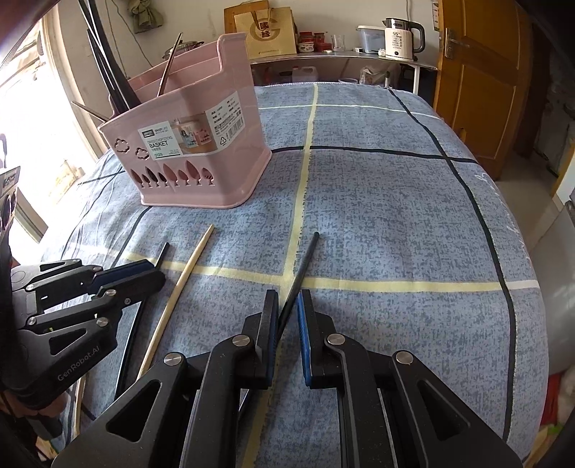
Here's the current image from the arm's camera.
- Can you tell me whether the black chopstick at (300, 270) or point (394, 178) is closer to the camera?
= black chopstick at (300, 270)
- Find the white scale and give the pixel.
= not in frame
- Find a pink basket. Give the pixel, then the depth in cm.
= (201, 144), 14 centimetres
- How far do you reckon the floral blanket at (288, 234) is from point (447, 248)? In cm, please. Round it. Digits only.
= can't see any floral blanket
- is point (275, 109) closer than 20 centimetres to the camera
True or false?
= false
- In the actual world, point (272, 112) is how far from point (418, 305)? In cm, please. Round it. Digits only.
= 33
